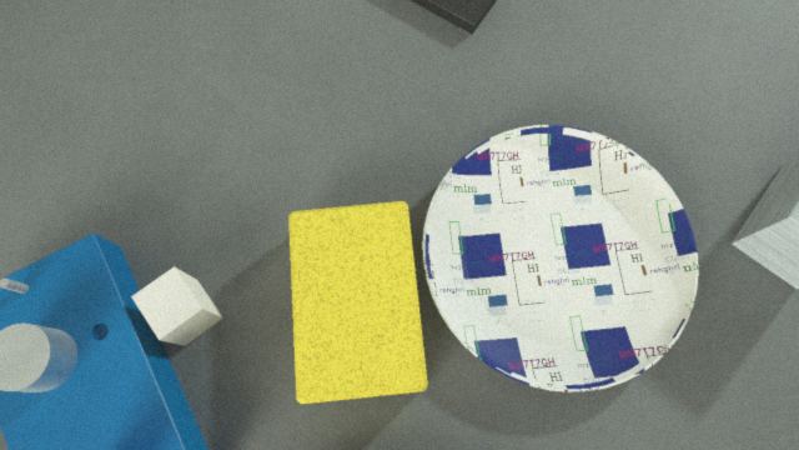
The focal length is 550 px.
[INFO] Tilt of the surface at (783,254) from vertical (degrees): 0 degrees
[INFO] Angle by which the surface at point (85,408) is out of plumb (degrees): 90 degrees
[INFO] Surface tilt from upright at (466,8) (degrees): 90 degrees
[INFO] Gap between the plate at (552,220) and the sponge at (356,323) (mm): 6 millimeters
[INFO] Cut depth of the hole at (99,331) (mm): 4 millimeters
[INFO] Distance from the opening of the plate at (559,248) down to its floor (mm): 14 millimeters
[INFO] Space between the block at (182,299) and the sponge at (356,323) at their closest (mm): 45 millimeters
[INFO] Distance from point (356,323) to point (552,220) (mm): 135 millimeters
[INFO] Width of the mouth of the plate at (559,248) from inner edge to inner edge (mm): 153 millimeters
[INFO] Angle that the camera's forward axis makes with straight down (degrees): 17 degrees
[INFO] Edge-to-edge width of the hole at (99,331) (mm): 9 millimeters
